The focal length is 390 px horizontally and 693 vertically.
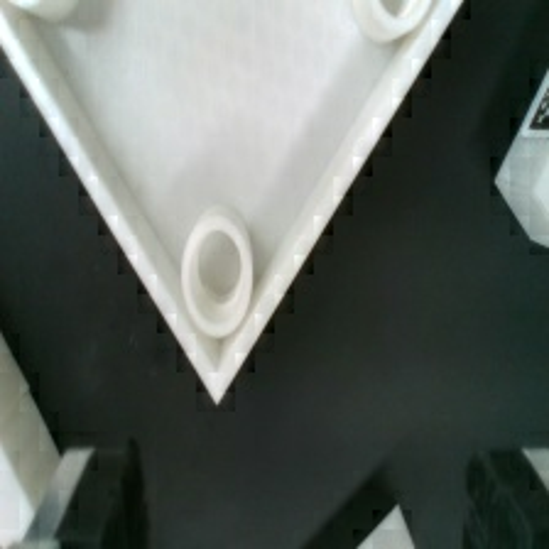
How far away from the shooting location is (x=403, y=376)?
22.5 cm

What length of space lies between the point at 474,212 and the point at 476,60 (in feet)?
0.150

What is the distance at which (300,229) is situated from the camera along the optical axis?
190mm

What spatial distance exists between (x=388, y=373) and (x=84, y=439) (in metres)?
0.174

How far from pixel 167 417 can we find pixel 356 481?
11.2 cm

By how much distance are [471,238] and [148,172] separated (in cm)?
17.7

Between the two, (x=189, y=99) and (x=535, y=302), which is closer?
(x=189, y=99)

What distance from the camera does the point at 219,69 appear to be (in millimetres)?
196

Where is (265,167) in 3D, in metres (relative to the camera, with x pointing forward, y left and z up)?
(0.204, 0.007, 0.030)

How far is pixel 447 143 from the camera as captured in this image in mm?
211

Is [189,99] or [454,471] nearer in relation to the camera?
[189,99]

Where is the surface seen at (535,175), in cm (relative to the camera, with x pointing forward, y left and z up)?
(19.1, -12.6, 2.6)

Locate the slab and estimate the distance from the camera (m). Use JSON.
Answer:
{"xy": [148, 123], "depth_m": 0.197}

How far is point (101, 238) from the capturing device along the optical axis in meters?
0.205

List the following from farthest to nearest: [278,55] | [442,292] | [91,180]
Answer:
[442,292] → [278,55] → [91,180]

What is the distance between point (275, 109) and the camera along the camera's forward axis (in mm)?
200

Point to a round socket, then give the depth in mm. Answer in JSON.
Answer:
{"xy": [216, 265], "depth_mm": 206}

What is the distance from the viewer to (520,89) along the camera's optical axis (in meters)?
0.209

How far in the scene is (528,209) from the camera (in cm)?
20.2
